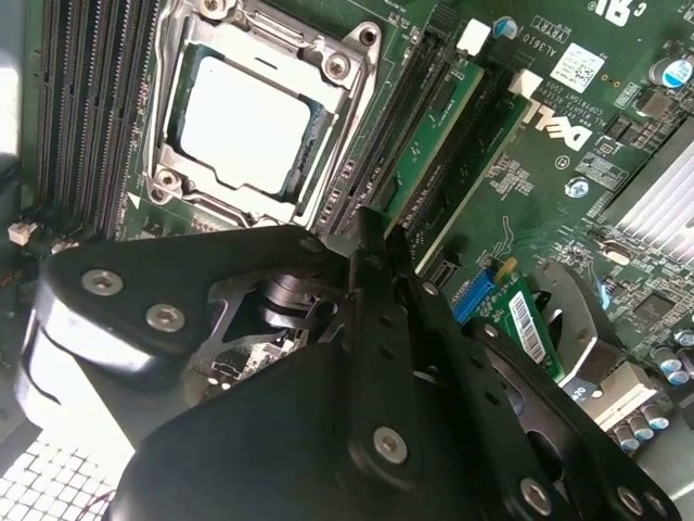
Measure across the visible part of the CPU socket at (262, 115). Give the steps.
Physical span ≈ 7.6 cm
Endpoints: (161, 98), (355, 132)
Span in pixels = √((355 − 161)² + (132 − 98)²) = 197 px
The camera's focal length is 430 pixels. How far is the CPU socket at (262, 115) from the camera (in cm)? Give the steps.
Depth = focal length × physical span ÷ span in pixels = 430 × 7.6 ÷ 197 = 16.6 cm
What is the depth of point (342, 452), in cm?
6.4
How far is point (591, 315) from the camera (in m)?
0.12
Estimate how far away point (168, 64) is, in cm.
15.6
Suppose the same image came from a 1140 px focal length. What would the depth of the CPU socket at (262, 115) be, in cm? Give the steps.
Depth = focal length × physical span ÷ span in pixels = 1140 × 7.6 ÷ 197 = 44.0 cm
